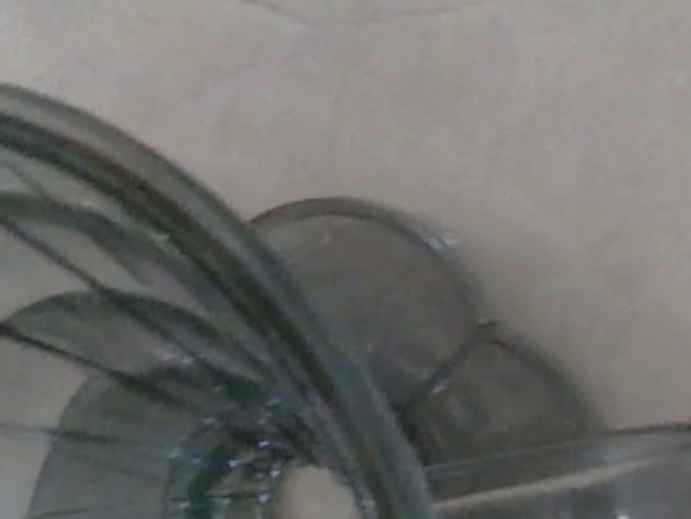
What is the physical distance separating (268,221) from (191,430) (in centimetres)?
3.9

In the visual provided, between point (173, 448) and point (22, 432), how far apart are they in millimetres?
21

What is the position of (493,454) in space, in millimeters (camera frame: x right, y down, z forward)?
(21, 28, 145)

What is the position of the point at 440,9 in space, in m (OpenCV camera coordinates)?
(0.015, -0.037, 0.160)

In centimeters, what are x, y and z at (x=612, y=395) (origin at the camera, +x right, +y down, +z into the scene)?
(3.8, 1.9, 14.3)

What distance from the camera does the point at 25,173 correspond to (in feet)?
0.289

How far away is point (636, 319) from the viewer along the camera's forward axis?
143mm

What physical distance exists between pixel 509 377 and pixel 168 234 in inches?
3.13

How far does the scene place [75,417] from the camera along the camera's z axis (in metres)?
0.140

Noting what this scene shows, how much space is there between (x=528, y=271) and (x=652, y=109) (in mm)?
28

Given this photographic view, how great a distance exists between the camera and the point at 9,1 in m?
0.199

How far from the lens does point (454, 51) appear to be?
15.8 centimetres

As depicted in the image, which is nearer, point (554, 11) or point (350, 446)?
point (350, 446)

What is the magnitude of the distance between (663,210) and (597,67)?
22 millimetres

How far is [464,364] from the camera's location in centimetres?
15.0

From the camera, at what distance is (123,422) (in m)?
0.143

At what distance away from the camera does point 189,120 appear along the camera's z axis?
180 mm

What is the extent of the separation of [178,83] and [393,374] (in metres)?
0.063

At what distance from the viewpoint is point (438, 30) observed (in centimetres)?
16.0
